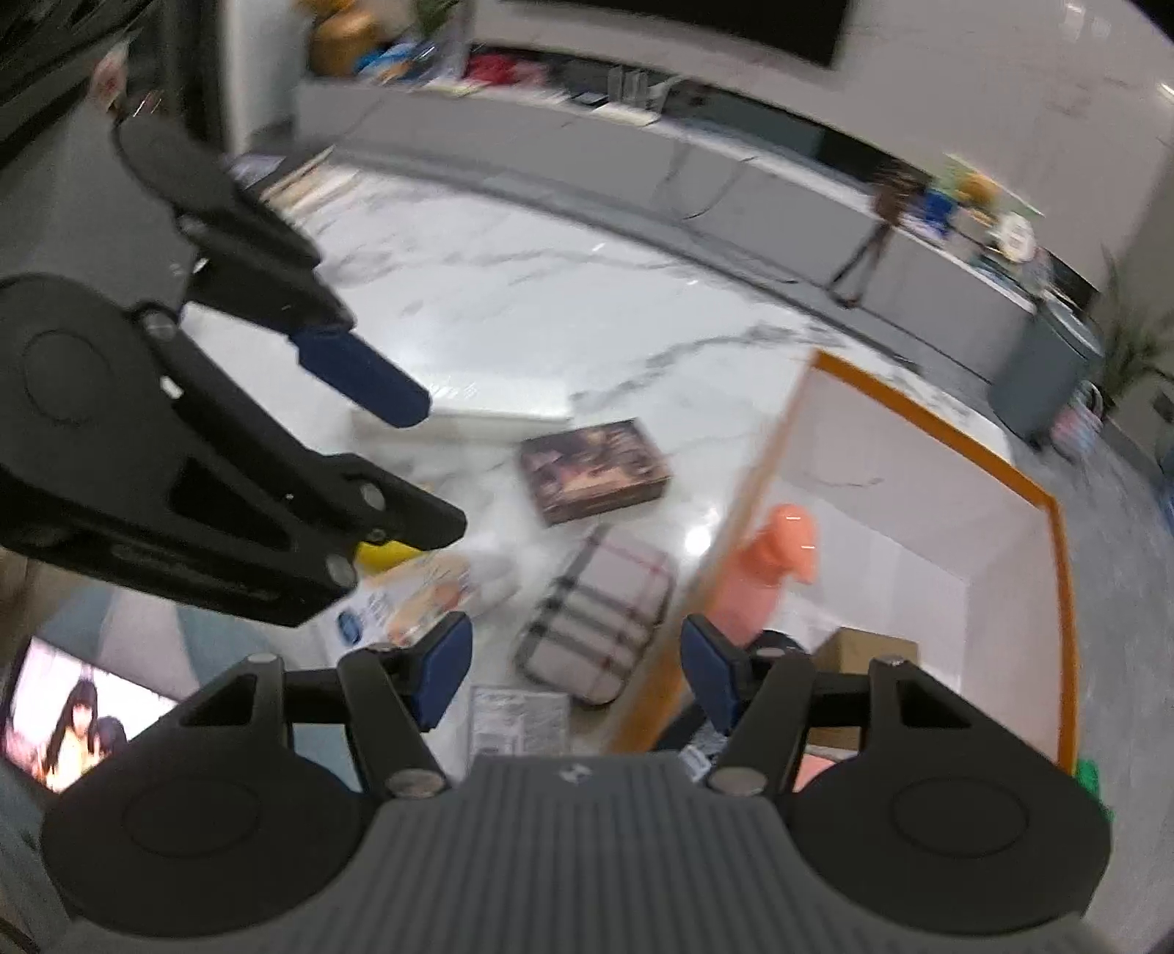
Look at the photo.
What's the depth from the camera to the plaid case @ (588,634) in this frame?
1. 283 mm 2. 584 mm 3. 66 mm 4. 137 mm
1
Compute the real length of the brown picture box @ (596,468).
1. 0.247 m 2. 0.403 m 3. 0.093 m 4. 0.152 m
3
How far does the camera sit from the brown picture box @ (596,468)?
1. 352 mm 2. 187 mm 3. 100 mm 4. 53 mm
1
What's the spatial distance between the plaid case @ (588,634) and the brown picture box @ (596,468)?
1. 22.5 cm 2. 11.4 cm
2
